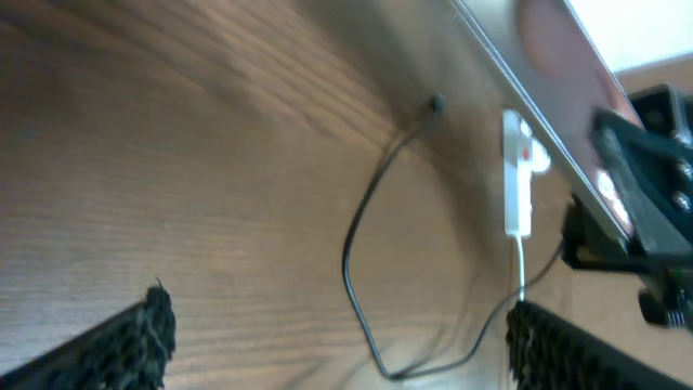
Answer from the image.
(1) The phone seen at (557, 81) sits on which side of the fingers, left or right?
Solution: Right
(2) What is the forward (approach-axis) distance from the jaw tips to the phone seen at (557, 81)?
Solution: Roughly 0.097 metres
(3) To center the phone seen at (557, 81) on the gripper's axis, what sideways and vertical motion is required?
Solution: Right: 0.096 metres / up: 0.048 metres
